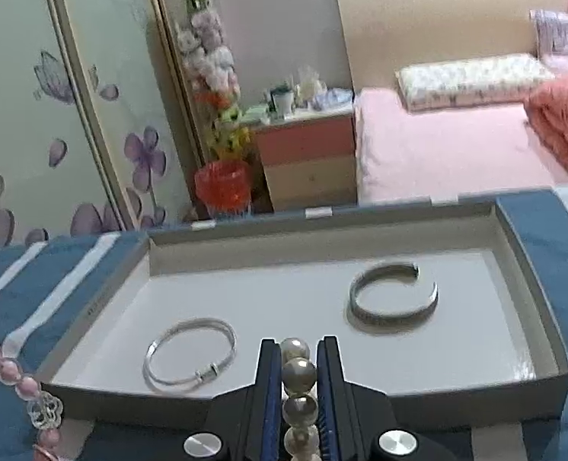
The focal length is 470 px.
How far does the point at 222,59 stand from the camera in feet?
6.843

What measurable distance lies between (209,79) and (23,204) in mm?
1146

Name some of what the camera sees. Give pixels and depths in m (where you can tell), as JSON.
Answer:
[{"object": "wider open cuff", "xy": [392, 297], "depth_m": 0.332}, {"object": "thin silver bangle", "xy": [190, 351]}]

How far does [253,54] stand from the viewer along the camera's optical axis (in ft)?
7.278

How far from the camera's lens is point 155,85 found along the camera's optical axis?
2096 millimetres

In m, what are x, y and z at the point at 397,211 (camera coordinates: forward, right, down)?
(0.386, 0.095, -0.016)

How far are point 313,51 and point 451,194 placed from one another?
1.330 metres

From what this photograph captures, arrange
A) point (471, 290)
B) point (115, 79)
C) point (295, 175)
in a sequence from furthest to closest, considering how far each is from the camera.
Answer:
point (295, 175), point (115, 79), point (471, 290)

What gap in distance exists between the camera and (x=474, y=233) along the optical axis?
1.203ft

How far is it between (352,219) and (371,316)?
4.37 inches

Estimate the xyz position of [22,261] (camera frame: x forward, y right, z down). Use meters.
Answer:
(0.553, -0.346, 0.040)

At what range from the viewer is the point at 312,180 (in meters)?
2.114

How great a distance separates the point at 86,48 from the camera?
1547mm

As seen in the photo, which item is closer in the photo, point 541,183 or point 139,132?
point 541,183

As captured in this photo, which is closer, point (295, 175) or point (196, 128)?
point (295, 175)

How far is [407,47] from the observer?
6.609ft

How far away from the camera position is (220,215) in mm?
2135

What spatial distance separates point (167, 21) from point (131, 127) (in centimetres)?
69.6
